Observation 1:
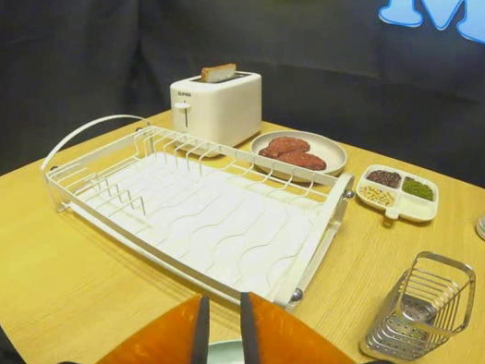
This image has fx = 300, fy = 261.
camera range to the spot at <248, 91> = 25.0 inches.
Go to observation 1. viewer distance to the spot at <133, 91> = 41.2 inches.
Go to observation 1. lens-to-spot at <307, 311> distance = 12.0 inches.
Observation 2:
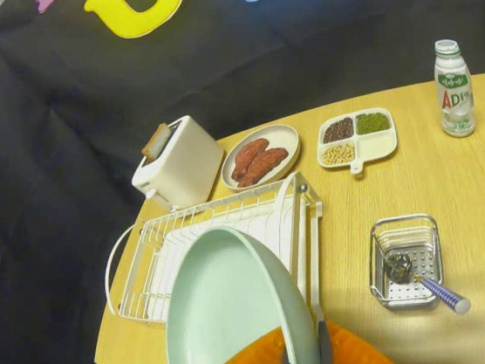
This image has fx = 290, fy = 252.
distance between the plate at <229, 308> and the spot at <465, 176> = 15.5 inches.
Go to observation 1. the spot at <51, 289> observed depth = 11.9 inches.
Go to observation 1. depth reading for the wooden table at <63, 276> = 12.7 inches.
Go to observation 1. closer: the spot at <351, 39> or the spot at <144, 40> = The spot at <351, 39>.
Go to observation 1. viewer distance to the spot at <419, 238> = 16.0 inches.
